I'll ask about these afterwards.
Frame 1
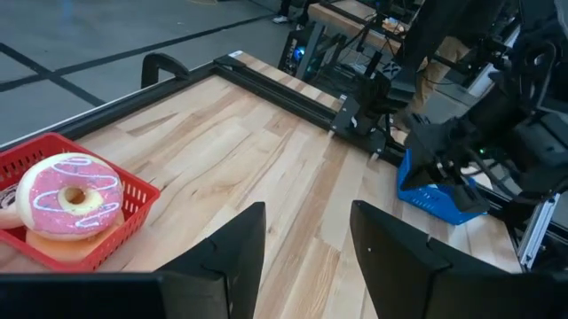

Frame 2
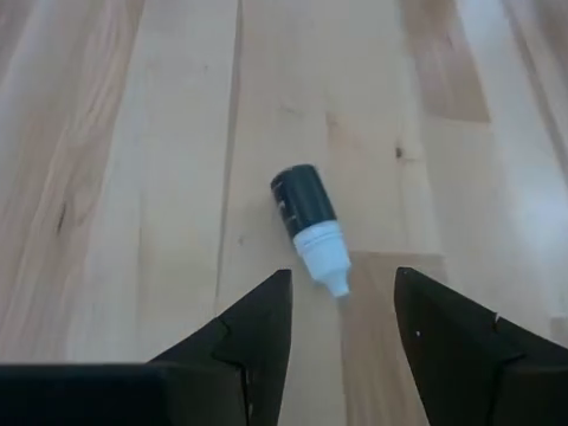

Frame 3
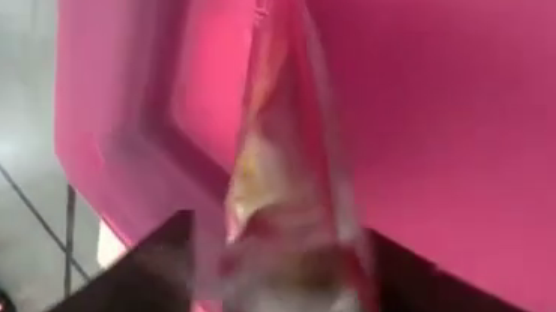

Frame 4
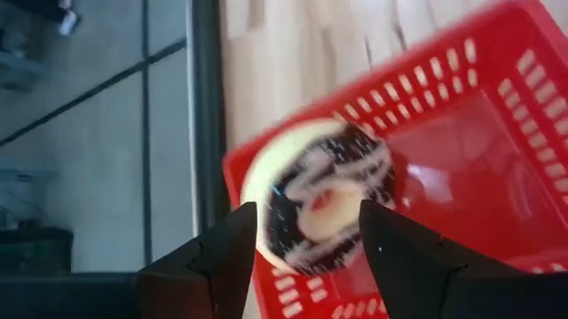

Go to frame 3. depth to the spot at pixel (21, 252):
350.9 cm
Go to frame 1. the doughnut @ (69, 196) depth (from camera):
26.2 cm
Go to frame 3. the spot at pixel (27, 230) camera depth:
323.0 cm
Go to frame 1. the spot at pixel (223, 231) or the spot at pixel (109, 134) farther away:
the spot at pixel (109, 134)
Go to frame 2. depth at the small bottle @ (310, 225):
13.5 cm
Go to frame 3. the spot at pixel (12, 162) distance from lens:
299.6 cm
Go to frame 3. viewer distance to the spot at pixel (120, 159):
23.5 cm
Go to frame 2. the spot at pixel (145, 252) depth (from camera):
13.8 cm
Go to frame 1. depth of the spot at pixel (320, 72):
275.6 cm
